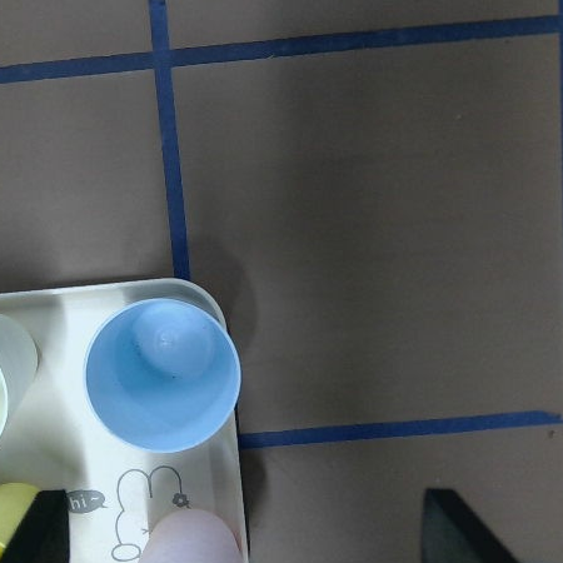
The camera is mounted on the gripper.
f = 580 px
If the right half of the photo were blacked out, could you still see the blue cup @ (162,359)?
Yes
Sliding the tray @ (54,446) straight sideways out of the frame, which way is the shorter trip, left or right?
Left
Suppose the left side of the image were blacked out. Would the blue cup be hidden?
Yes
